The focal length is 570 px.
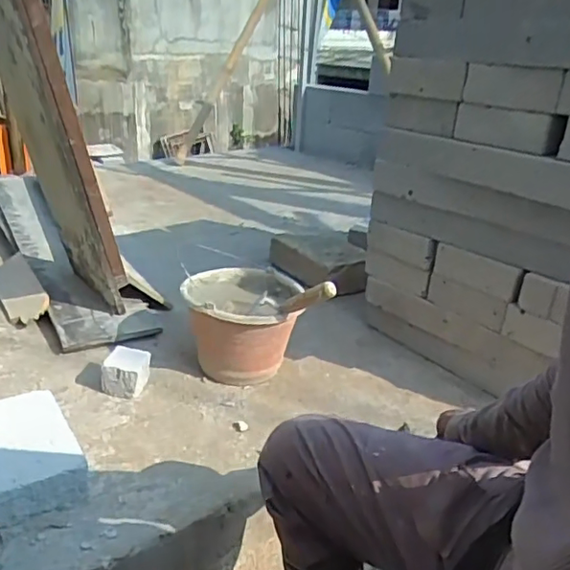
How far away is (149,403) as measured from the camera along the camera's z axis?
118.9 cm

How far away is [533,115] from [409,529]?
842 mm

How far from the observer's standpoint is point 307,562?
0.76 metres

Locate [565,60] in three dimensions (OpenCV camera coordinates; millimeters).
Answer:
(492, -392, 1069)

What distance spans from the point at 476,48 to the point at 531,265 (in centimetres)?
44.4

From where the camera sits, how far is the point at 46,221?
201.4cm

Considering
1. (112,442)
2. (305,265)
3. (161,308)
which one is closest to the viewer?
(112,442)

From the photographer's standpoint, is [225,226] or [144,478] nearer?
[144,478]

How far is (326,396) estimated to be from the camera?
1273 mm

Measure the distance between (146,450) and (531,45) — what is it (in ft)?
3.40

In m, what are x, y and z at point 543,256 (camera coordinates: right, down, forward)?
(0.501, -0.053, 1.154)

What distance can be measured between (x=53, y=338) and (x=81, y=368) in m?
0.14

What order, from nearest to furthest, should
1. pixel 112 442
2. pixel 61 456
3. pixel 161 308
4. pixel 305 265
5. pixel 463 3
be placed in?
pixel 61 456, pixel 112 442, pixel 463 3, pixel 161 308, pixel 305 265

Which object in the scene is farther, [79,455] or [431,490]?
[79,455]

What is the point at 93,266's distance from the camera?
144.5 cm

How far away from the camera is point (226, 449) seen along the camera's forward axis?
1.07 metres

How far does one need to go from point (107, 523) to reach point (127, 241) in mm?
1278

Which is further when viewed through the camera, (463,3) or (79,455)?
(463,3)

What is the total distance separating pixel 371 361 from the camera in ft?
4.59

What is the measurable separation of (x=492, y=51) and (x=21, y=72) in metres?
0.97

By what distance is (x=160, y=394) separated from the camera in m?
1.22

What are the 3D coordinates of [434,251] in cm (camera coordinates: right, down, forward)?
(34.2, -7.4, 135.1)

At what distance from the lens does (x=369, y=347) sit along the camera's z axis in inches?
56.85
